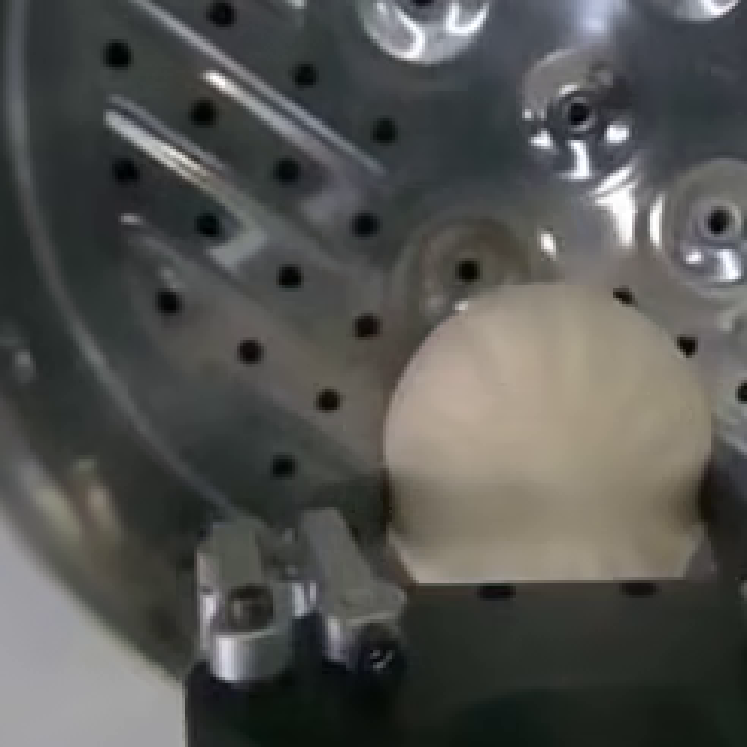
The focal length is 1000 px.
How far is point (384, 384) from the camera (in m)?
0.276
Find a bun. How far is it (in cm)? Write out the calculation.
Pixel: (545, 435)
Opposite edges: (384, 432), (712, 432)
Apparent span = 712 − 384 = 328 px
True span ≈ 7.7 cm
Depth = focal length × true span ÷ apparent span = 1000 × 7.7 ÷ 328 = 23.5 cm
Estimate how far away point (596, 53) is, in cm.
26.5
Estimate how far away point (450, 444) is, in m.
0.232
